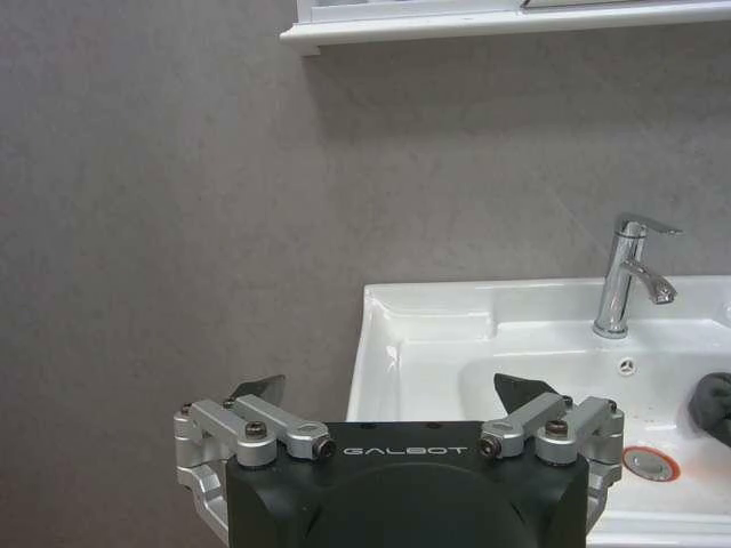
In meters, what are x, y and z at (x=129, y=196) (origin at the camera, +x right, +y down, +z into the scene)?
(-0.403, -0.140, 0.755)

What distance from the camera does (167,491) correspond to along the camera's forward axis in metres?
0.984

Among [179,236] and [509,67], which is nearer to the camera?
[509,67]

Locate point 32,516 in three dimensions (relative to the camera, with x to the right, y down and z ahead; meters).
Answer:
(-0.781, 0.552, 1.037)

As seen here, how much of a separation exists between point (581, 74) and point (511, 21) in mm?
189

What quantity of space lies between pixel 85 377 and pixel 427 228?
736 millimetres

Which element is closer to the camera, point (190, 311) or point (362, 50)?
point (362, 50)

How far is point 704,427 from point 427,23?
671 millimetres

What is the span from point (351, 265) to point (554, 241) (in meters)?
0.340

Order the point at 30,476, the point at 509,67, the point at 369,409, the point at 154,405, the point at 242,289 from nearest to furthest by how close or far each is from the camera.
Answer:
the point at 369,409
the point at 509,67
the point at 242,289
the point at 154,405
the point at 30,476

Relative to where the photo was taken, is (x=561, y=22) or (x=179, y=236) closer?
(x=561, y=22)

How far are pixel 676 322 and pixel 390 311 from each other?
47.2 cm

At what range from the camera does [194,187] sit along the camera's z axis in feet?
2.436

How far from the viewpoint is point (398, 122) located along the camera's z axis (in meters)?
0.686

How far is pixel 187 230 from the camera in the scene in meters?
0.769

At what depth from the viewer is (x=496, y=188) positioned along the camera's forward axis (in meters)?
0.711

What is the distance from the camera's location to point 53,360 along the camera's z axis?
0.880 metres

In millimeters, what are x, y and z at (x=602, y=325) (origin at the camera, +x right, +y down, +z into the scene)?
(373, 73, 709)

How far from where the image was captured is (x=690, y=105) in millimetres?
654

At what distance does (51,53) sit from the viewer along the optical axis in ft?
2.243

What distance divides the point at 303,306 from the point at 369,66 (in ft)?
1.341

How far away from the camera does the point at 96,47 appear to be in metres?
0.676

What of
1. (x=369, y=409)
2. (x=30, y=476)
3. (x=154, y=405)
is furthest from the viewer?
(x=30, y=476)
